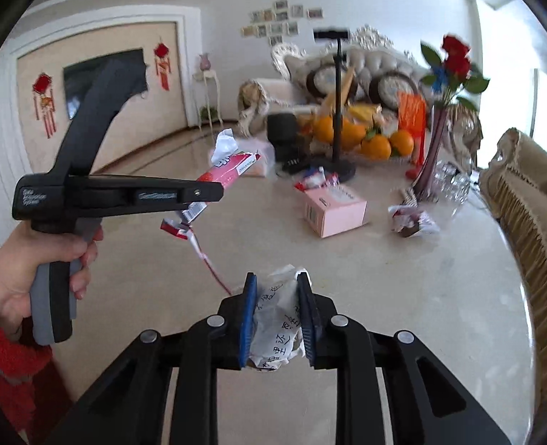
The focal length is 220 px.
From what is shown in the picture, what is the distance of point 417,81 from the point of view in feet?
3.988

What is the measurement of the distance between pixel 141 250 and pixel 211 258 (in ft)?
0.413

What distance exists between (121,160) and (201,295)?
3147 millimetres

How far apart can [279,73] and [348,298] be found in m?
2.070

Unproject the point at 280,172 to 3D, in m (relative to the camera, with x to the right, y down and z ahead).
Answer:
(0.016, -0.115, 0.498)

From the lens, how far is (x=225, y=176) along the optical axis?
0.213m

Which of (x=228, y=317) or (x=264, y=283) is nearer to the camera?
(x=228, y=317)

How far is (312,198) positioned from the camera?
0.307 m

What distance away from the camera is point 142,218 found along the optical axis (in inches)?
14.76

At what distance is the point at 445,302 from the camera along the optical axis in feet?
0.643

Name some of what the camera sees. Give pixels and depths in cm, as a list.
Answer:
- worktop (381, 294): 22.4 cm

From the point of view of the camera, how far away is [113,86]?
8.4 centimetres

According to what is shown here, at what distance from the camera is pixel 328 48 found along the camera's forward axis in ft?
5.056

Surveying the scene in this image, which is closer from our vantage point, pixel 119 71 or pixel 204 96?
pixel 119 71

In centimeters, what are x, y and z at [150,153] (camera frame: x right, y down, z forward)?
(-164.7, -92.7, 252.9)

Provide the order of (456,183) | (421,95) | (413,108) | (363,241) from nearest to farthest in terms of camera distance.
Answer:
1. (363,241)
2. (456,183)
3. (413,108)
4. (421,95)

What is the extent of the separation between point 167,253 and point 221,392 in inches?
8.36

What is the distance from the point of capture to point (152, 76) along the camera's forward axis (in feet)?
7.539
